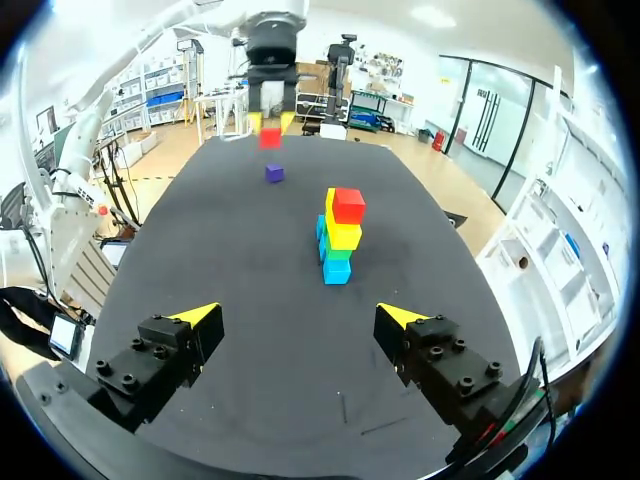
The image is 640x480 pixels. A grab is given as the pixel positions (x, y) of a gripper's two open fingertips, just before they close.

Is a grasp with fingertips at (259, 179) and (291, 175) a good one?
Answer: Yes

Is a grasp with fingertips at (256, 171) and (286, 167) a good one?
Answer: No

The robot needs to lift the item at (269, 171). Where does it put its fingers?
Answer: [[261, 175], [287, 176]]

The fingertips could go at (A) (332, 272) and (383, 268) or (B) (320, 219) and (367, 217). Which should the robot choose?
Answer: B

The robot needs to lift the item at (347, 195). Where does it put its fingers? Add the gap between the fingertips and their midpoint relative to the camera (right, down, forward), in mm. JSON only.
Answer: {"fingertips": [[318, 212], [366, 215]], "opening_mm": 61, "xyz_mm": [45, -23, 257]}

